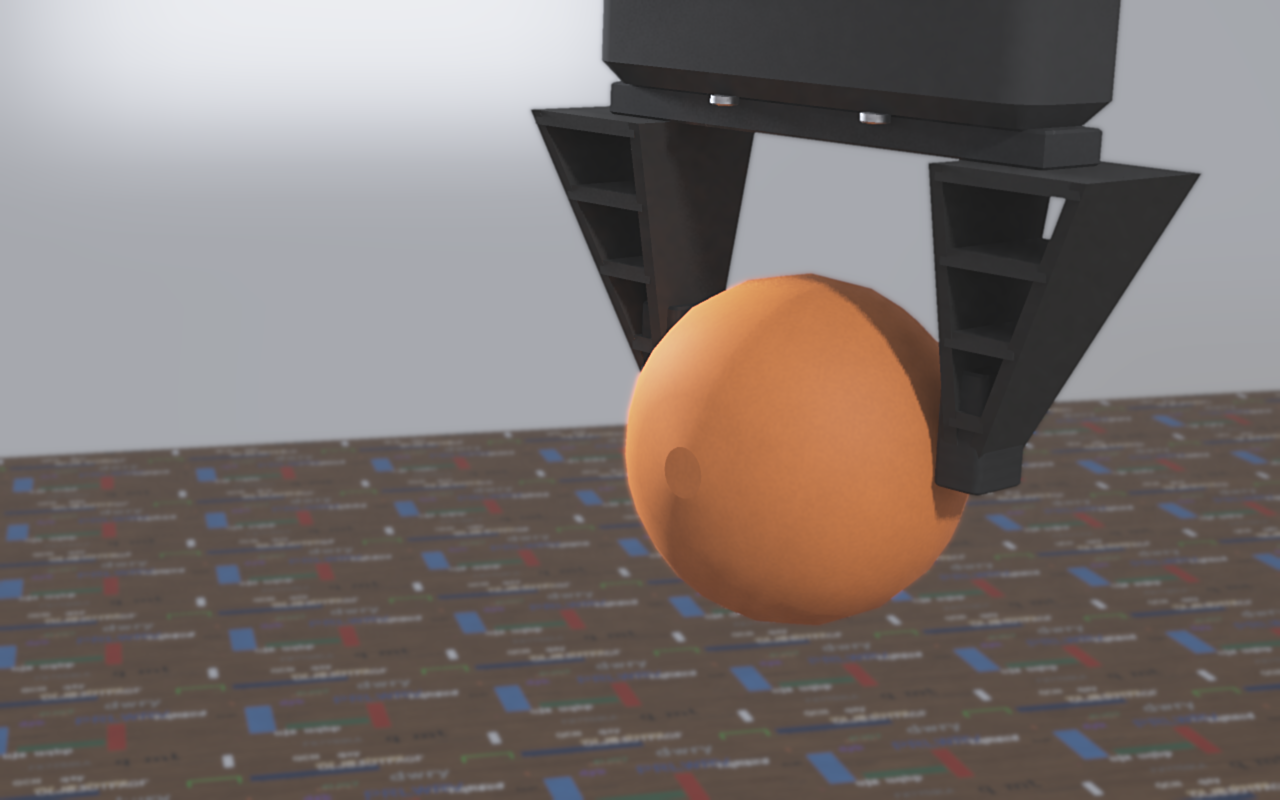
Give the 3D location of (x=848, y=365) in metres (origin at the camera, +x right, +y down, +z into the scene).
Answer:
(0.034, -0.006, 0.346)

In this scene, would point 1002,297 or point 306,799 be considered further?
point 306,799

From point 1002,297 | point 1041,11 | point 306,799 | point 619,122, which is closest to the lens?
point 1041,11

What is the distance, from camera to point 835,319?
1.154 ft

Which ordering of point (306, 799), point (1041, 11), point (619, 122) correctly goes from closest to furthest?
point (1041, 11) → point (619, 122) → point (306, 799)

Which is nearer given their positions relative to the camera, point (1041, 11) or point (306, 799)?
point (1041, 11)

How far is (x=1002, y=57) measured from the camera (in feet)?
1.05

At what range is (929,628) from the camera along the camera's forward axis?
3.37 m

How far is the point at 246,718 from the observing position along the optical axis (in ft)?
9.75

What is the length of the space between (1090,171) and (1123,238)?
1.1 cm

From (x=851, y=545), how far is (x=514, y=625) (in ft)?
10.04

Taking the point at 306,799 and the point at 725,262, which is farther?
the point at 306,799

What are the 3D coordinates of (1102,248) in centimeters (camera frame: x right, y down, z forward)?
(7.0, -2.3, 32.5)

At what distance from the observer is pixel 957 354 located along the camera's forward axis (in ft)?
1.12

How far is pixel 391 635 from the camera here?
3329mm

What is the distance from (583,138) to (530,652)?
288.8 cm

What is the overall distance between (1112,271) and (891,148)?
41 millimetres

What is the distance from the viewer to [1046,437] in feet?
15.32

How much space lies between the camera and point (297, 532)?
153.65 inches

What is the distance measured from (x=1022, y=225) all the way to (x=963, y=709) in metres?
2.74

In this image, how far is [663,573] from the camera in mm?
3659

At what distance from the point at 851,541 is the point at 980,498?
386.6 centimetres

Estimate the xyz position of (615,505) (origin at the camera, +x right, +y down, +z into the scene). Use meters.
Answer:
(-0.047, 0.202, 4.096)
